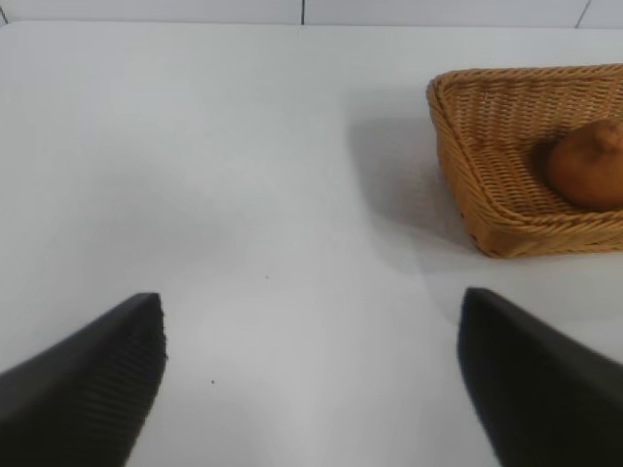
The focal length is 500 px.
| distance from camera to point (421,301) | 42 cm |
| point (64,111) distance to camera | 55 cm |
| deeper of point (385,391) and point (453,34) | point (453,34) |
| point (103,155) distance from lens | 51 cm |
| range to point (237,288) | 42 cm |
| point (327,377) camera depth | 37 cm |
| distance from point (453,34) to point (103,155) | 48 cm |
